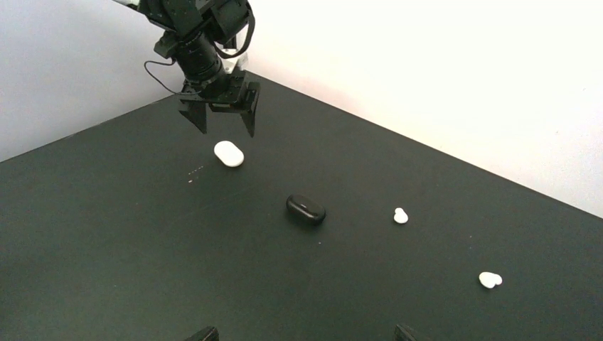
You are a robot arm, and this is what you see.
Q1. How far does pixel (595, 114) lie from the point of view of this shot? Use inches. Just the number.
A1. 19.2

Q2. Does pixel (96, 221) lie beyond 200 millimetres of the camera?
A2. Yes

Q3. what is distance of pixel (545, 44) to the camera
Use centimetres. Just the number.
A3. 48.3

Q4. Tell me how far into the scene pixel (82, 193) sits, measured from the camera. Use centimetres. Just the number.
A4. 48.9

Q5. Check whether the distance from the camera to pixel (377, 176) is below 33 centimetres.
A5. No

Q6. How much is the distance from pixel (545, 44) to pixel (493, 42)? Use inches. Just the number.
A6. 2.8

